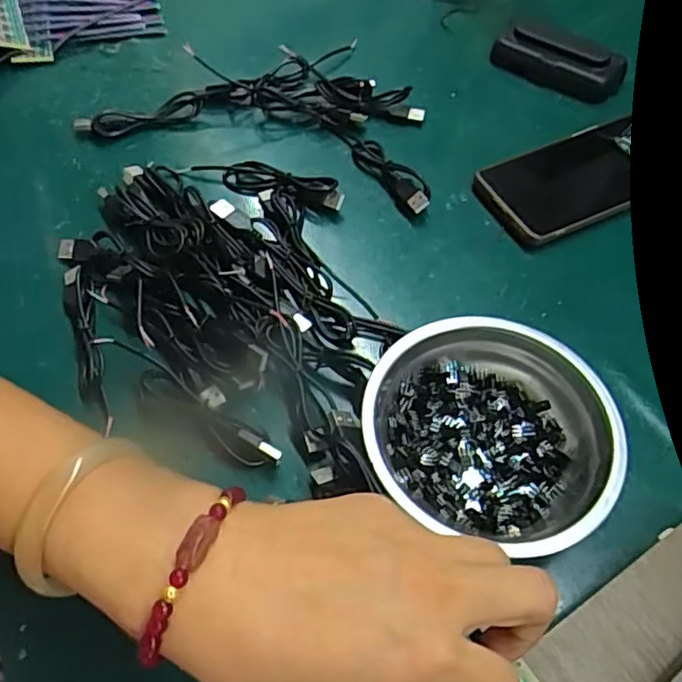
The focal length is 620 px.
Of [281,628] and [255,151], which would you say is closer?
[281,628]

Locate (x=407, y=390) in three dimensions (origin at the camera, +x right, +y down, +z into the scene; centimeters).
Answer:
(3.7, 2.8, 34.1)

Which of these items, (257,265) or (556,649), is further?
(257,265)

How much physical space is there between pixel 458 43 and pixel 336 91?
0.443 feet

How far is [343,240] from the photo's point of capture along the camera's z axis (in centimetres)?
42.2

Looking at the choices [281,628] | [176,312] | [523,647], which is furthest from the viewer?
[176,312]

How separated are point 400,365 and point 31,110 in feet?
1.258

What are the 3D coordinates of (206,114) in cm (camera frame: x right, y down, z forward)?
(-10.9, -18.3, 49.6)

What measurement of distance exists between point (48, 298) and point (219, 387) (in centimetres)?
13.2

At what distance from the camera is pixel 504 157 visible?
1.495ft

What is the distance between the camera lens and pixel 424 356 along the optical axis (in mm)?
344

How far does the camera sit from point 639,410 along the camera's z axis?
0.356m

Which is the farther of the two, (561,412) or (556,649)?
(561,412)

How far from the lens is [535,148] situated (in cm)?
46.0

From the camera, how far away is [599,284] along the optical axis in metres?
0.406

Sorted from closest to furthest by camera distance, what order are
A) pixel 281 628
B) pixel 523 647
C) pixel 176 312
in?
pixel 281 628, pixel 523 647, pixel 176 312

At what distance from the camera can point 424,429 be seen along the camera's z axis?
1.094 feet

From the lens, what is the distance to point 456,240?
1.400 feet

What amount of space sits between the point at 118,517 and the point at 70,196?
1.020 ft

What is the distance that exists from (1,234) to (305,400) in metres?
0.247

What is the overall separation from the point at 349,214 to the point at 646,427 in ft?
0.773

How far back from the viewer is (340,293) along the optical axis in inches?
15.29

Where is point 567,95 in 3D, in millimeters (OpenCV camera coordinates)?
(184, -199, 499)
